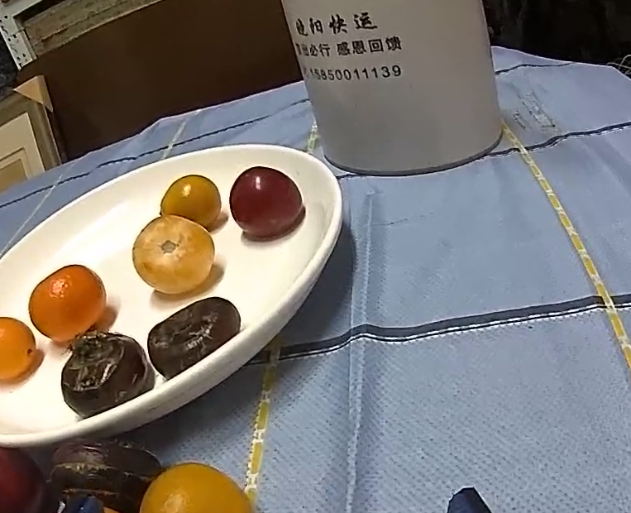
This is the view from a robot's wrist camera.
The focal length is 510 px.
Which of these is closer to the viewer: the surface at <231, 68> or the surface at <584, 280>? Tell me briefly. Answer: Should be the surface at <584, 280>.
Which of these is closer to the viewer: the surface at <131, 475> or the surface at <464, 314>? Tell me briefly. Answer: Should be the surface at <131, 475>.
Which of these is closer to the viewer: the surface at <193, 161> or the surface at <618, 470>? Tell me briefly. Answer: Should be the surface at <618, 470>.
Find the distance between the surface at <231, 68> and the surface at <464, 314>. In cm, please. Tell me briefly. Answer: Estimated: 100.2 centimetres.
I'd like the distance from the camera to the surface at <144, 275>. In cm, please. Tell me briefly. Answer: The depth is 25.7 centimetres.
The surface at <193, 161> is how far from the surface at <131, 475>? In cm, please. Tell me briefly. Answer: 26.2 centimetres or so.
Say how far the surface at <144, 275> is from the surface at <584, 280>. In cm, please. Tell me briefly. Answer: roughly 21.9 centimetres
